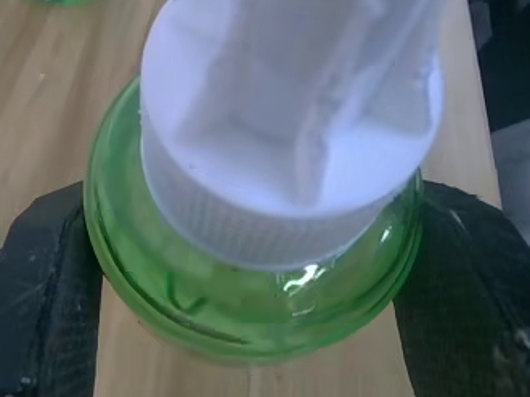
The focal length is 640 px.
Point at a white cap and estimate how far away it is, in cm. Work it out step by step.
Pixel: (291, 85)
Endpoints: (164, 6), (435, 59)
Span in the image = √((435 - 164)² + (59 - 6)²) = 276 px
Real span ≈ 2.6 cm
Distance = focal length × real span / span in the image = 640 × 2.6 / 276 = 6.0 cm
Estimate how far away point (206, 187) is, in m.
0.060
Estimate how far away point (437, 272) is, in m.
0.076
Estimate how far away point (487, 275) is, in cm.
6.7
